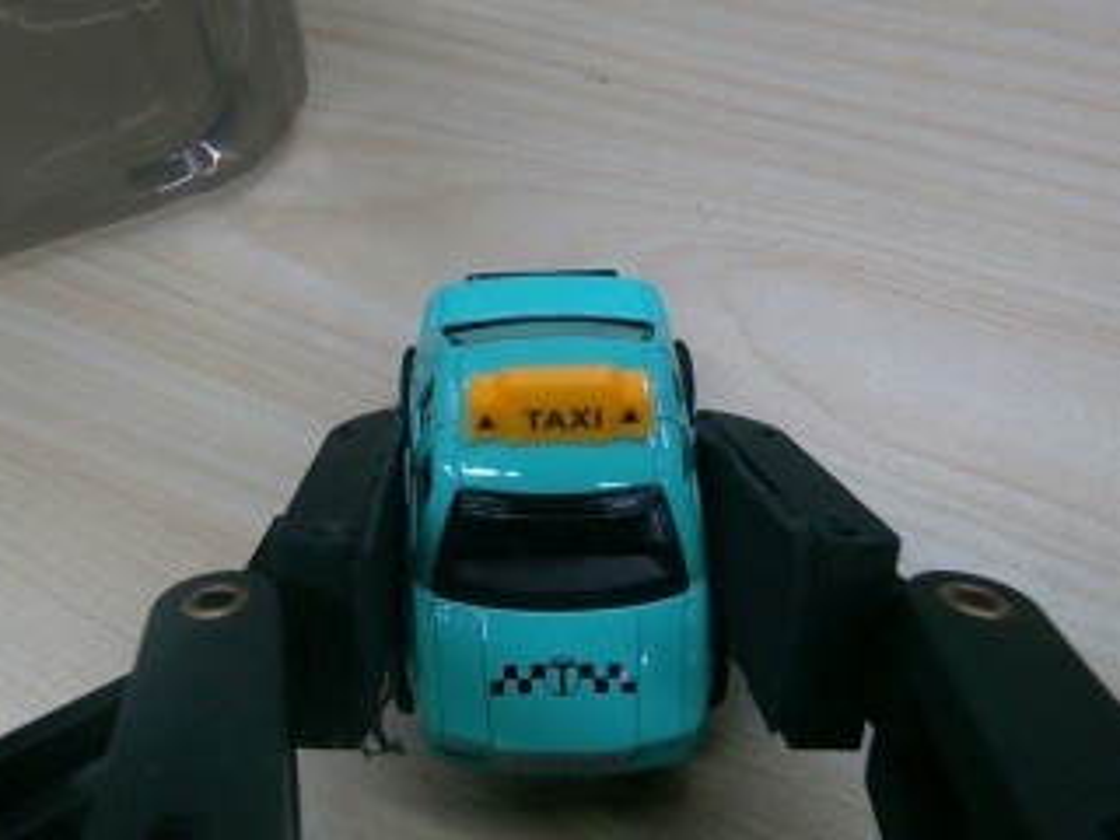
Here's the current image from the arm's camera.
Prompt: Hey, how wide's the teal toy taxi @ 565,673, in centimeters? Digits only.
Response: 2.8

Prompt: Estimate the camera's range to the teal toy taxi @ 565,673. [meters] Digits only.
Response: 0.072

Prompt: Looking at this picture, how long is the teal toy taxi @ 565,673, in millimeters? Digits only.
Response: 54

